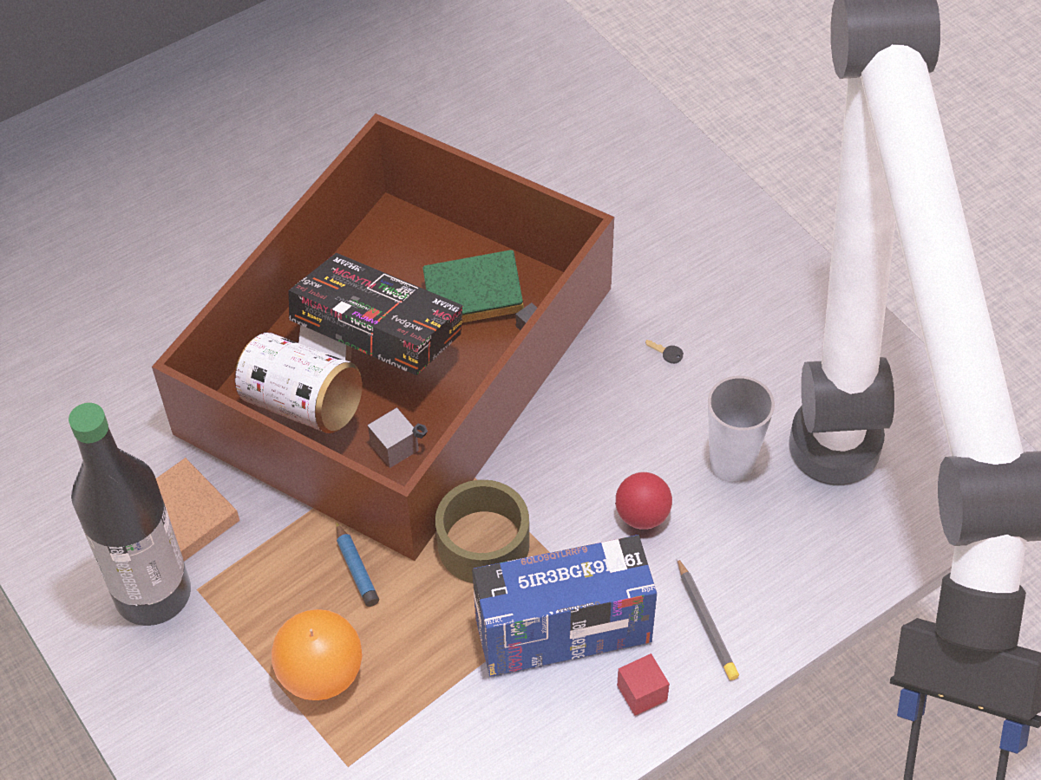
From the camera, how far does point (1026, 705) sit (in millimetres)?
1382

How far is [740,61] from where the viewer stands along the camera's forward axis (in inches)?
125.52

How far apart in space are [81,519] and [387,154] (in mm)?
601

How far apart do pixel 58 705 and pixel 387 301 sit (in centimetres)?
99.7

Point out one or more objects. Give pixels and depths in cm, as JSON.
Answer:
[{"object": "block", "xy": [393, 438], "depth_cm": 177.2}, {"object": "key", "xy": [667, 352], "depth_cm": 187.5}]

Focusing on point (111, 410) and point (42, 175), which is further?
point (42, 175)

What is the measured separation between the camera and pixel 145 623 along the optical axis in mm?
1693

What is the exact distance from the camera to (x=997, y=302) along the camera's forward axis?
2858 millimetres

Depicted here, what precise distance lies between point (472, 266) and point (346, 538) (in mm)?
346

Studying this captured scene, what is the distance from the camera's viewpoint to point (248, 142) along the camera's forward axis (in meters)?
2.066

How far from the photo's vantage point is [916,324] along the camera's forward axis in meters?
2.833

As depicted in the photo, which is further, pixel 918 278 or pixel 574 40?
pixel 574 40

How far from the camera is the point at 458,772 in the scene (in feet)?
5.263

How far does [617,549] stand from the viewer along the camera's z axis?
1.626m

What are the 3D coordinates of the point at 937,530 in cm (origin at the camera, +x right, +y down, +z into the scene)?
(41.6, 14.1, 174.7)

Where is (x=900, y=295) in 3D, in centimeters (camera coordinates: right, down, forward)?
(62.3, -15.4, 286.8)

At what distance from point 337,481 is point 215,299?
0.239 meters

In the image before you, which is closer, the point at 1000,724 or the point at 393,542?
the point at 393,542
